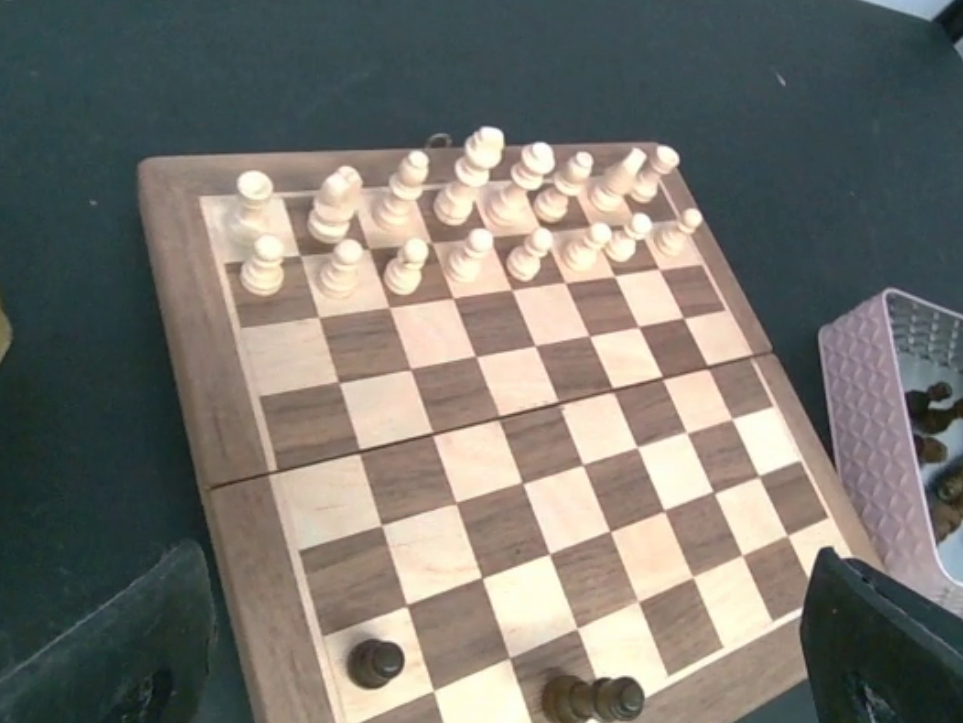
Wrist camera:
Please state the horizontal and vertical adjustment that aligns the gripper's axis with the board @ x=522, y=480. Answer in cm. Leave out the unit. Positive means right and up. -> 0.4, -10.4
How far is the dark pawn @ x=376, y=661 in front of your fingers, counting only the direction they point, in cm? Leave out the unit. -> 8.4
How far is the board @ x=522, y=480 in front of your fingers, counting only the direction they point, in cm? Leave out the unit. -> 16.8
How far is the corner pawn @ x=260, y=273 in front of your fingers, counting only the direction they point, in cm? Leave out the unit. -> 18.8
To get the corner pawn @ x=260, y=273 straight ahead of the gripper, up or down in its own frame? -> down
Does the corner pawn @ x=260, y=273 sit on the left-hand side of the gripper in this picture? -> yes
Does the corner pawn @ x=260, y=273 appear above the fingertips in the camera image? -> yes
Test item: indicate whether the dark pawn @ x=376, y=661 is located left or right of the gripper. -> left
